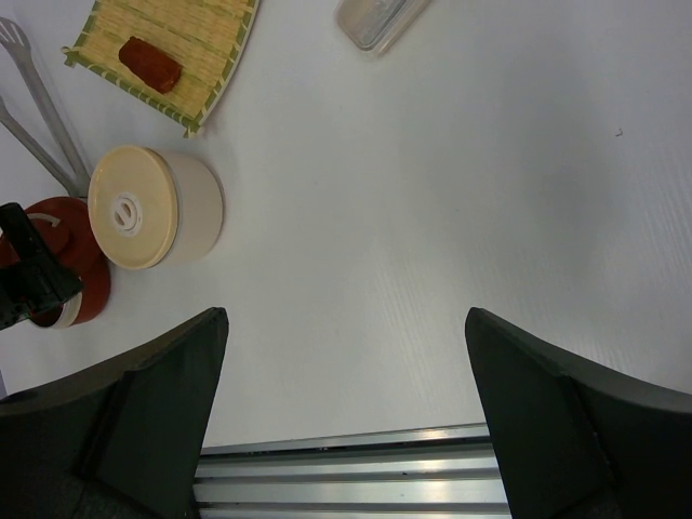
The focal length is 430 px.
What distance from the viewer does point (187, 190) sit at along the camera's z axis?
382 mm

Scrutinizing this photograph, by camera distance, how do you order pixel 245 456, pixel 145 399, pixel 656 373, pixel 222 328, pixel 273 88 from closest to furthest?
pixel 145 399
pixel 222 328
pixel 656 373
pixel 273 88
pixel 245 456

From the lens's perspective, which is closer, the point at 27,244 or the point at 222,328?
the point at 222,328

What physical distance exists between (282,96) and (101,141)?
0.259 m

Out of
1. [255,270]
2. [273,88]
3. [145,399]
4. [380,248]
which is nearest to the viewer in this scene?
[145,399]

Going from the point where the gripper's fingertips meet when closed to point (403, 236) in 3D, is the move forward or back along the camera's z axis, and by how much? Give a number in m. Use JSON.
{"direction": "forward", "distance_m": 0.202}

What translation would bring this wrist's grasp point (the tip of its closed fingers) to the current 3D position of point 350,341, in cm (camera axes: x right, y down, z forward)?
(0.2, 5.0, 23.4)

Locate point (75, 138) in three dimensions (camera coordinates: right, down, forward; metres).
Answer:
(-0.340, -0.155, 0.517)

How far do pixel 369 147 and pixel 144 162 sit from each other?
19.9 centimetres

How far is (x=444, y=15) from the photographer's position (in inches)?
12.56

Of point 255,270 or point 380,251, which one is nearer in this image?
point 380,251

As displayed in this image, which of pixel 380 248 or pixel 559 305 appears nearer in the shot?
pixel 559 305

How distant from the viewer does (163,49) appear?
43.4cm

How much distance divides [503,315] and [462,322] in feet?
0.106

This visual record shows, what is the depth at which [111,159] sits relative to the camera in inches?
15.28

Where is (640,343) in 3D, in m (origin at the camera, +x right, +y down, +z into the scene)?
(0.199, 0.054, 0.288)

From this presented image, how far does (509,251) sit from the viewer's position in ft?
1.042

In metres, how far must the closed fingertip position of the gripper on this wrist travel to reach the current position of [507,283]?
0.210

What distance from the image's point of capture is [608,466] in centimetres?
6.8

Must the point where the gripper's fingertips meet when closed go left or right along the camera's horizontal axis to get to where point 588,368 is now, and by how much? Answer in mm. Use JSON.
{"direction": "right", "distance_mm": 53}

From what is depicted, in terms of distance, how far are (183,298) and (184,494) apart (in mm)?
383

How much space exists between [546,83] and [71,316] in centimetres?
53.1

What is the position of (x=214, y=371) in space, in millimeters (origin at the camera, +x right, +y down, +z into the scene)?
(-44, 35, 136)

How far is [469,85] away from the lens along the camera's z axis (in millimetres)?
317

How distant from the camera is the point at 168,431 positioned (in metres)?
0.101

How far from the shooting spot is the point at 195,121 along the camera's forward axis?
0.400 metres

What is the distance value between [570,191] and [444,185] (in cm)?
8.9
